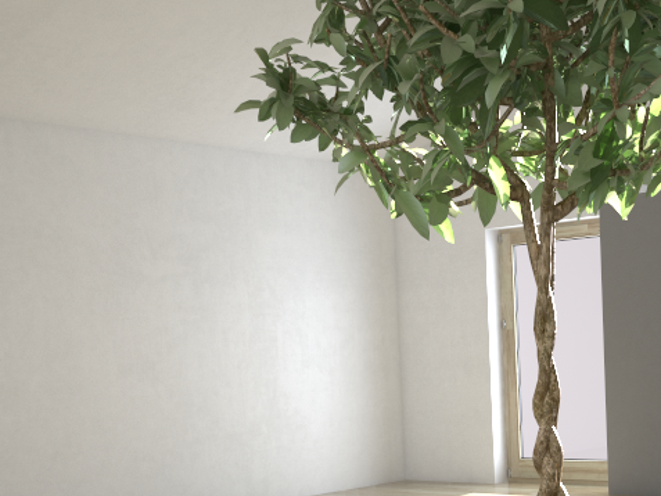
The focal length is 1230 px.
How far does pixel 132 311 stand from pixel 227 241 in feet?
3.56

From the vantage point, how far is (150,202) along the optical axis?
908 centimetres

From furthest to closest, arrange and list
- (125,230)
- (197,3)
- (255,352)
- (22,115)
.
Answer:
1. (255,352)
2. (125,230)
3. (22,115)
4. (197,3)

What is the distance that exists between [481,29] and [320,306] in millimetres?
8622

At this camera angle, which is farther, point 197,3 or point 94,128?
point 94,128

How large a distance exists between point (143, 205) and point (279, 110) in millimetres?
7342

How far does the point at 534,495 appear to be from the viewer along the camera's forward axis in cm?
927

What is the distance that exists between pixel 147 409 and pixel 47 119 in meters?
2.10

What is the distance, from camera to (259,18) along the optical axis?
8135mm

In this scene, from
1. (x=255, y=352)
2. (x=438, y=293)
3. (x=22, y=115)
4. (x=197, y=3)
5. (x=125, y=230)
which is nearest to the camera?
(x=197, y=3)

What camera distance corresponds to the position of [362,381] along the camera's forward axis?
1057 centimetres

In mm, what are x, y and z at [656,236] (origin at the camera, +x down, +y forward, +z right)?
(-88, 8963, 2377)

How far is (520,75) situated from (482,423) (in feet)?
29.4

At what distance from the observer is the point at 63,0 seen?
7.32 meters

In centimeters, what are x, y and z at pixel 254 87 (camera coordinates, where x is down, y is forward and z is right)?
(-111, 895, -53)

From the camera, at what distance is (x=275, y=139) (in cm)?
981

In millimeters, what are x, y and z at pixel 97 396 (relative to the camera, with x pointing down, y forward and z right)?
(1032, 8547, -1609)

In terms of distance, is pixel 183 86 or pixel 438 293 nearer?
pixel 183 86

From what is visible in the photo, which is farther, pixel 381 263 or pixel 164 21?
pixel 381 263

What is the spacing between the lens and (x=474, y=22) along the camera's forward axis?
1.57 m

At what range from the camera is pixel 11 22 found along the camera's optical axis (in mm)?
7355

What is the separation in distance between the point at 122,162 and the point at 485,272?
322cm

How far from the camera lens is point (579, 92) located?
1.73 meters
